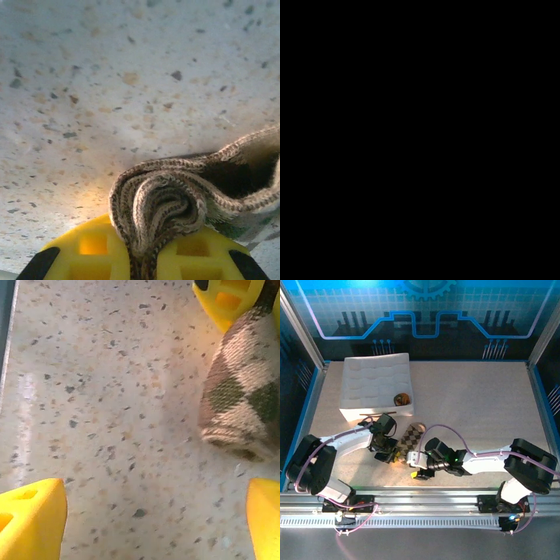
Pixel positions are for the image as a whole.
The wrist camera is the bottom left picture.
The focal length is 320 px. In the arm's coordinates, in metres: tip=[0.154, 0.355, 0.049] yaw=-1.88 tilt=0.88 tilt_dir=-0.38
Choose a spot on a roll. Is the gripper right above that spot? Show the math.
Roll: pixel (251, 387)
Where the gripper would land: (149, 501)
Offset right in the picture ≈ 0.036 m
Offset up in the picture ≈ 0.037 m
Picture right, in the arm's axes = (cos(yaw), sin(yaw)) = (cos(-1.88), sin(-1.88)) = (-0.304, -0.953)
Picture up, in the arm's axes = (-sin(yaw), cos(yaw)) = (0.953, -0.304)
Move = offset right * picture right + offset up * picture up = 0.036 * (-0.304, -0.953) + 0.037 * (0.953, -0.304) = (0.024, -0.046) m
Target = tip + move = (0.154, 0.355) + (0.024, -0.046) = (0.178, 0.309) m
Distance to move = sqrt(0.024^2 + (-0.046)^2) = 0.052 m
Lined up (within 0.02 m)? 0.052 >= 0.02, so no
